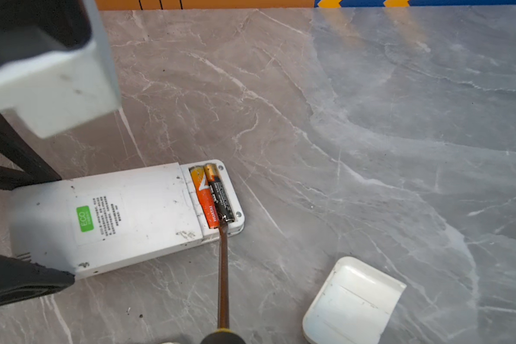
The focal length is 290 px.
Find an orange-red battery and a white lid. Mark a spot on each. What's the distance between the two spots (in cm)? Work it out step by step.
Orange-red battery: at (198, 175), depth ≈ 20.1 cm
White lid: at (351, 308), depth ≈ 16.9 cm
Difference across the image ≈ 11.9 cm
Depth difference = 20.1 − 16.9 = 3.2 cm
Straight-line distance = √(difference across the image² + depth difference²) = √(11.9² + 3.2²) = 12.3 cm
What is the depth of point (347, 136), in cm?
25.2
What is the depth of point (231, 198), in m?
0.20
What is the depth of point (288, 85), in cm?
30.7
